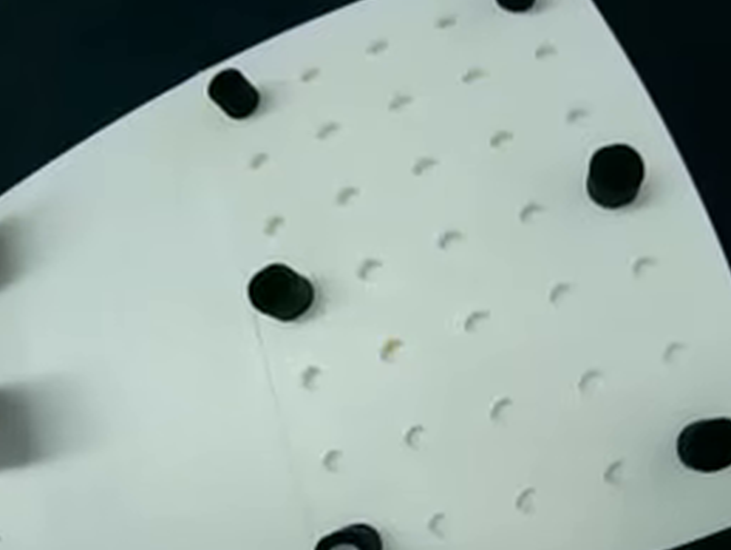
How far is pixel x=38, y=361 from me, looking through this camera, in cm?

about 16.3cm

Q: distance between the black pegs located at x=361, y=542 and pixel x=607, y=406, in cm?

about 6.0cm

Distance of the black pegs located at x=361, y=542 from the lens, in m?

about 0.116m

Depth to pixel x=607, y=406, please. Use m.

about 0.118m

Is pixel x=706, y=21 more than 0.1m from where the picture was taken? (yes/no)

yes

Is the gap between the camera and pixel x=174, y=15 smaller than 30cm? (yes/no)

yes

